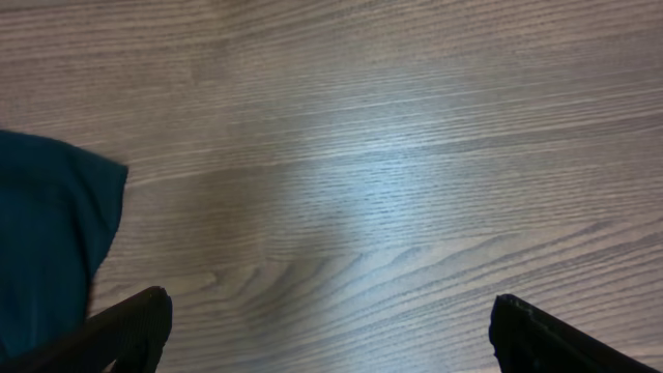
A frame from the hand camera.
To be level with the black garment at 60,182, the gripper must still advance 18.5cm.
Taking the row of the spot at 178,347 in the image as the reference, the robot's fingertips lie above it.
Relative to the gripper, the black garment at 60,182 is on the left.
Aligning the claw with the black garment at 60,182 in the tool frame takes 23.2cm left and 4.9cm down.
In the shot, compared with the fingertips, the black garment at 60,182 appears higher.
